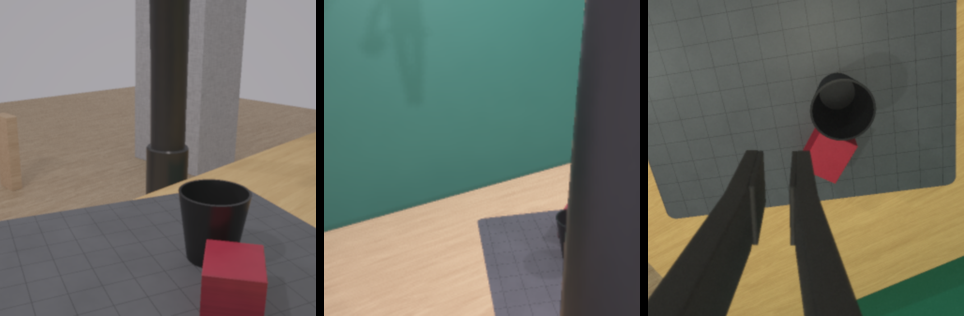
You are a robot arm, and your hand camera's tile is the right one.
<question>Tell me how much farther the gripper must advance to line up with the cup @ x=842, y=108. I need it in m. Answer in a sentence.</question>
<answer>The cup @ x=842, y=108 lies ahead of the gripper tips, along the gripper axis, by 0.373 meters.</answer>
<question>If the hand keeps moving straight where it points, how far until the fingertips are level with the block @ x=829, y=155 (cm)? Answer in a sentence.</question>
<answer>The approach-axis offset between the TCP and the block @ x=829, y=155 is 32.7 centimeters.</answer>
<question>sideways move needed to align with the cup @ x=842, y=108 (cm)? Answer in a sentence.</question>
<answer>Centering the tool tip on the cup @ x=842, y=108 calls for a sideways translation of 6.6 centimeters to the right.</answer>
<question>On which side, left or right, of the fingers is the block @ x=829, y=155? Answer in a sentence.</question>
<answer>From the hand's current position, the block @ x=829, y=155 is to the right.</answer>
